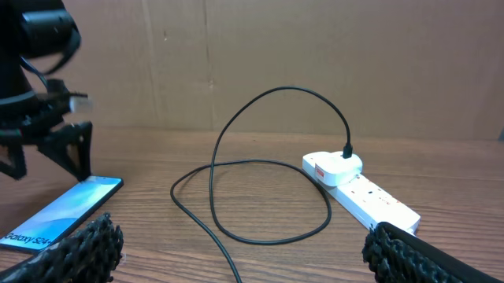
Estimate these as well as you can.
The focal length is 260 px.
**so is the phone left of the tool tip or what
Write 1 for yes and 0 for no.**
1

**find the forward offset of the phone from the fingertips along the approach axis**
approximately 0.209 metres

